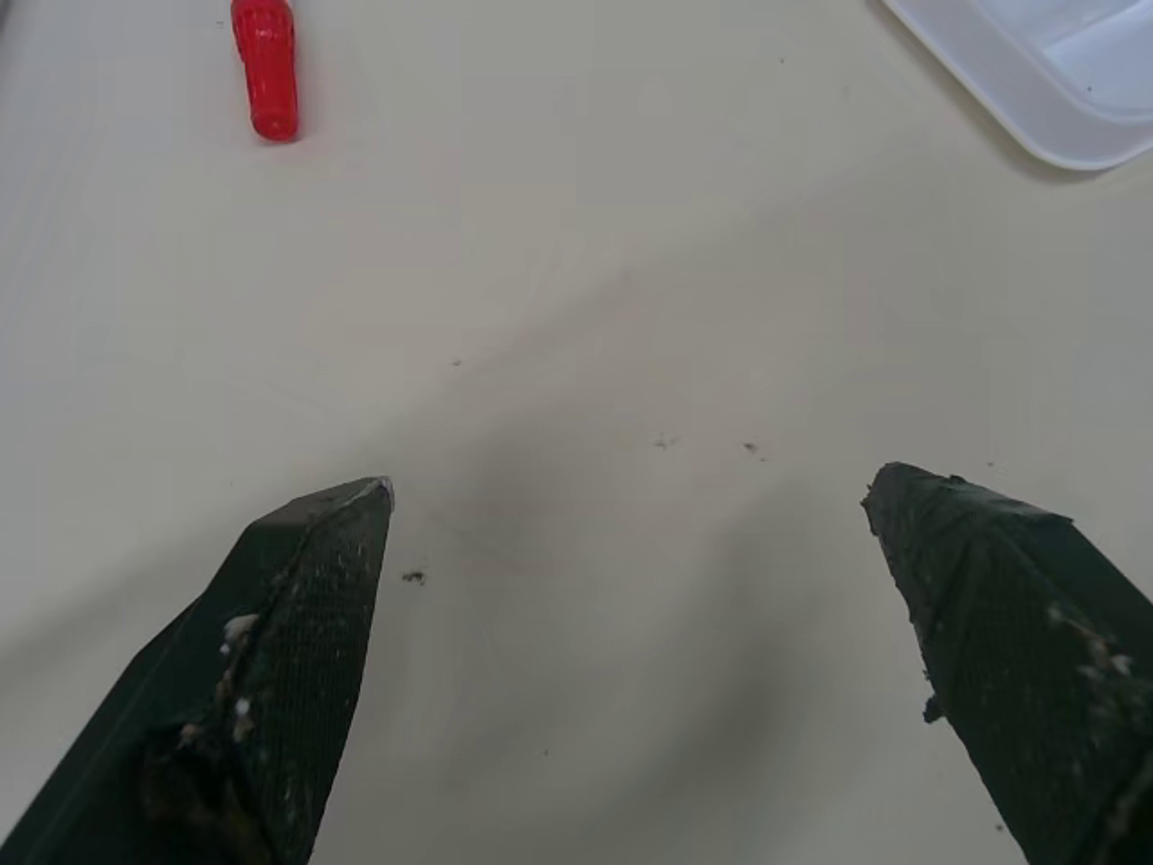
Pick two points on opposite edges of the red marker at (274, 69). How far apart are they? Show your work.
True size ≈ 1.0 cm
Edges: (246, 71), (295, 69)
Size in pixels = √((295 - 246)² + (71 - 69)²) = 49 px
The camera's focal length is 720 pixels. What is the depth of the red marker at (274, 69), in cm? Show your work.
Distance from the camera = focal length × true size / size in pixels = 720 × 1.0 / 49 = 14.7 cm
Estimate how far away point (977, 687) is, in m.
0.076
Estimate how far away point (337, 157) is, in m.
0.157
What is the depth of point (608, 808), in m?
0.116
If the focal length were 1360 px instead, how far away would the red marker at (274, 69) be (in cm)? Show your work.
Distance from the camera = focal length × true size / size in pixels = 1360 × 1.0 / 49 = 27.8 cm
